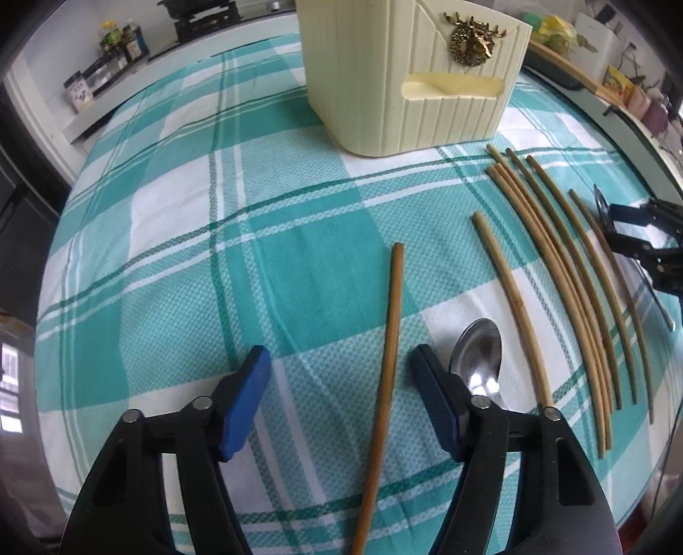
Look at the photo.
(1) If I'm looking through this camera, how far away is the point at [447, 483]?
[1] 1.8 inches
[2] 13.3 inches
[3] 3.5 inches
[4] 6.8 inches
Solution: [3]
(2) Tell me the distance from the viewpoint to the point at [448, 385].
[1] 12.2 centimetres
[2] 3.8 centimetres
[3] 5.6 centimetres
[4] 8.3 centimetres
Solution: [4]
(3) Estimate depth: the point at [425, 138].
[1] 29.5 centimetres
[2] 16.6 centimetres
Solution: [2]
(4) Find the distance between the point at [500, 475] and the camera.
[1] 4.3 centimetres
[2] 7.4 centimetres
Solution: [1]
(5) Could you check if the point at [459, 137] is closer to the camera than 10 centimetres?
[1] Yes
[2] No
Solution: [2]
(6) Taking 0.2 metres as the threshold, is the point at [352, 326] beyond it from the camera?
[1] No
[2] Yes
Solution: [1]
